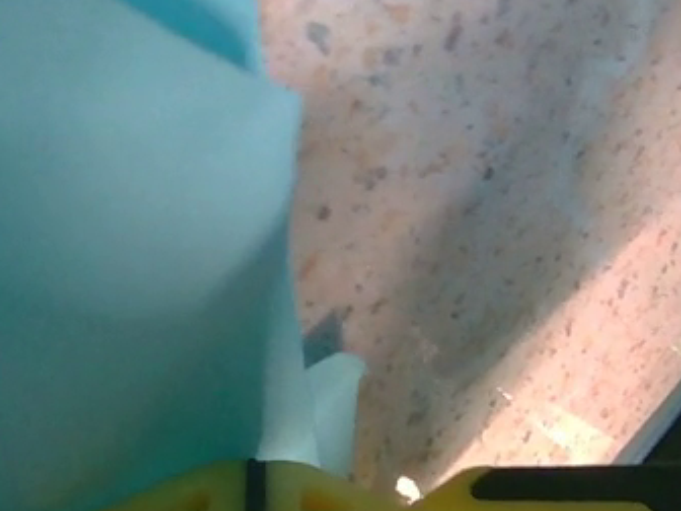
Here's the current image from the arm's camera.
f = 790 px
Along the camera's viewing axis, the spot at pixel (667, 209) is 194 mm out.
The 3D distance between the spot at pixel (274, 53) and the spot at pixel (284, 376) comes to 39 mm.
Taking the spot at pixel (94, 126) as the reference, the spot at pixel (284, 376) is farther away by 35 mm.
